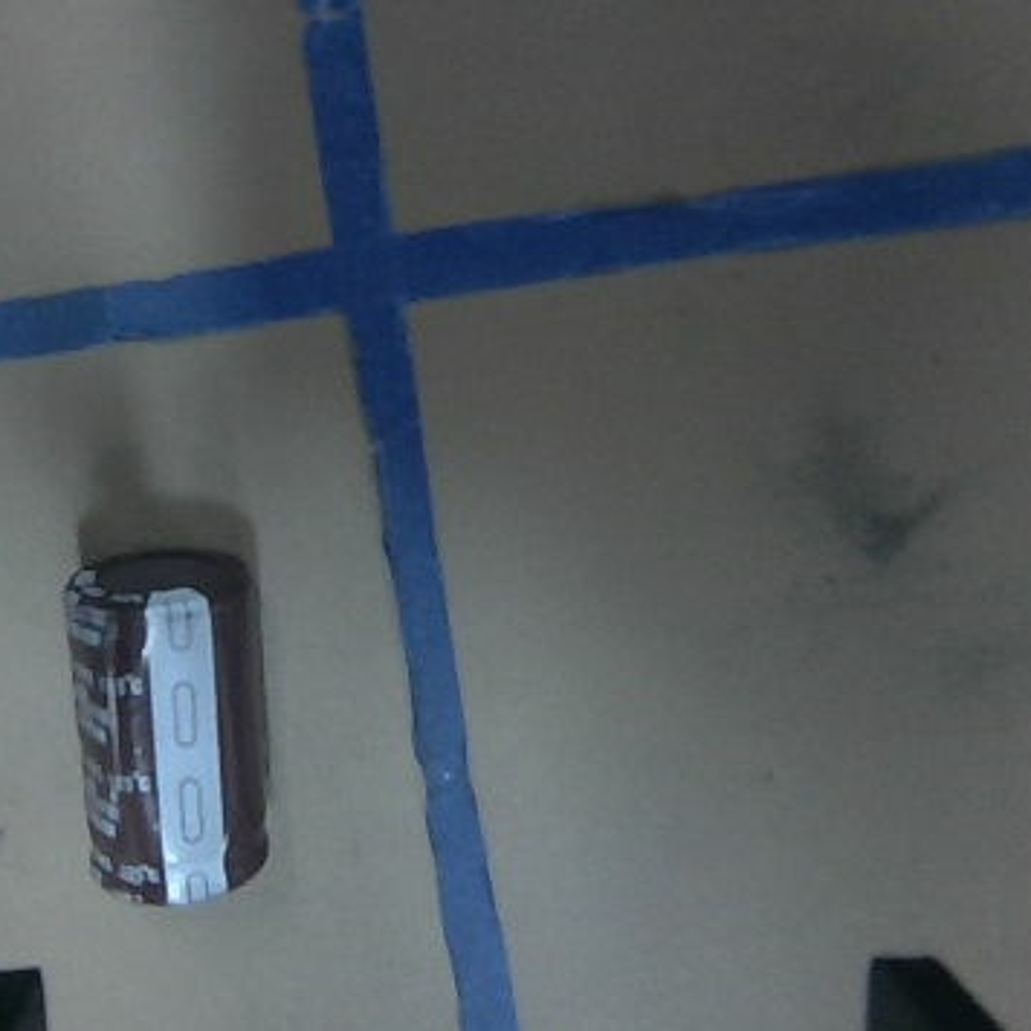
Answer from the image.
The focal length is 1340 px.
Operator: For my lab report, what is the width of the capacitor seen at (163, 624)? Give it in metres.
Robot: 0.03m
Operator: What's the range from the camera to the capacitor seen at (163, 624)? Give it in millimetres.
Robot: 204mm
